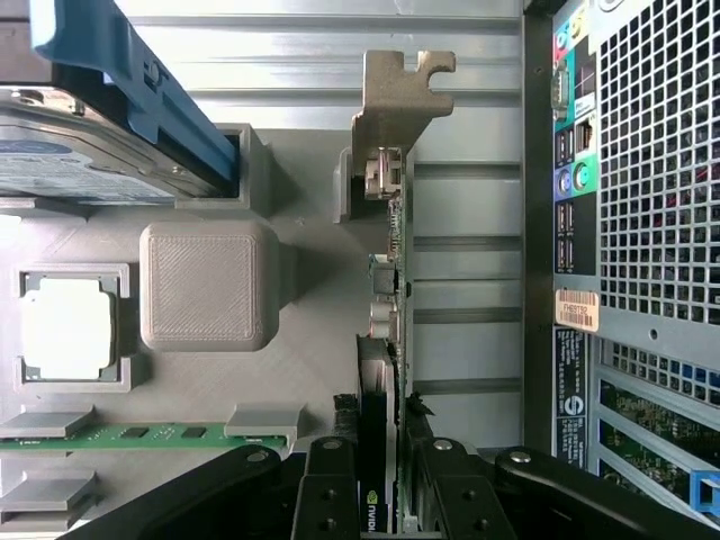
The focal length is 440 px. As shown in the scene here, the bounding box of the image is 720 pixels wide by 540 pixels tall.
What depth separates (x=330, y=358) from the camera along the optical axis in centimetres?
24.0

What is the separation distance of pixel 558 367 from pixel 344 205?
142 mm

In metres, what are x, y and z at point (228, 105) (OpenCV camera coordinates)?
(-0.071, -0.092, 0.239)

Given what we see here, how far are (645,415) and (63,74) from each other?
0.228 m

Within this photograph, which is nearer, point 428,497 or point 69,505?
point 428,497

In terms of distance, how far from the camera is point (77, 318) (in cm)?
21.6

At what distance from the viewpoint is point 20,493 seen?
0.718 ft

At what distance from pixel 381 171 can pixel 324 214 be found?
10.3cm

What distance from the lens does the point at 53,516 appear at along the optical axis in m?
0.212

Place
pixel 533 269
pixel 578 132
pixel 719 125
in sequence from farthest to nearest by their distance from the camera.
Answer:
pixel 533 269 → pixel 578 132 → pixel 719 125

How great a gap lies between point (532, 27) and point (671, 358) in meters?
0.175

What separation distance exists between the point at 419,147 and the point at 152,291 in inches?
7.18

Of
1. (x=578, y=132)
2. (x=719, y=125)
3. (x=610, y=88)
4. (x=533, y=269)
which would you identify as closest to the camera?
(x=719, y=125)

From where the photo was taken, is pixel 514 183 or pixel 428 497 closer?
pixel 428 497

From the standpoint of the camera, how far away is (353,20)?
240 millimetres

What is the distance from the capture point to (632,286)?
17.1 centimetres

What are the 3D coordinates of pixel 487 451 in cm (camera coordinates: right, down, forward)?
(7.2, 9.9, 24.7)

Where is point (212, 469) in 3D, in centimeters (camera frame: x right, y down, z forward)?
(-3.1, 4.1, 9.3)

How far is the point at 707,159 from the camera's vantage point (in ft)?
0.444

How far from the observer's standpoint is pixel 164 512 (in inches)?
3.08

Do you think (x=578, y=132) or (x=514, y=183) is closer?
(x=578, y=132)

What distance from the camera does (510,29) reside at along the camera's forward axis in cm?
24.3

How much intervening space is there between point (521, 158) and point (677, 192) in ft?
0.310
